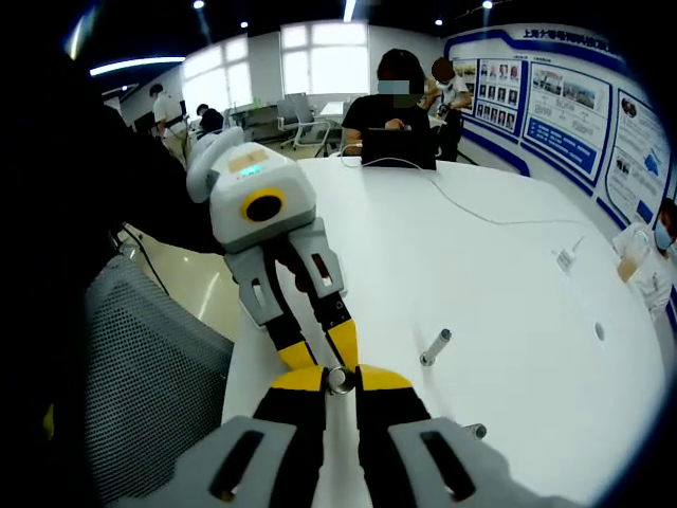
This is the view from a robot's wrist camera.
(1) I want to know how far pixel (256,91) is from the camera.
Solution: Close to 325.0 centimeters.
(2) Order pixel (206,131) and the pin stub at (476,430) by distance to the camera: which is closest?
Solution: That's the pin stub at (476,430).
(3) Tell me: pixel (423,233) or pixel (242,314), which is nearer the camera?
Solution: It looks like pixel (242,314) is nearer.
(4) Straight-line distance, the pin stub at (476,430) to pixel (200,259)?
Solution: 187.2 centimeters or so.
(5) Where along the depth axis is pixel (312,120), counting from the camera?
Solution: Depth: 213.5 centimeters.
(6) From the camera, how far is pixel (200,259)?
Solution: Looks like 151.4 centimeters.
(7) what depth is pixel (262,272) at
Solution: Estimated at 15.9 centimeters.
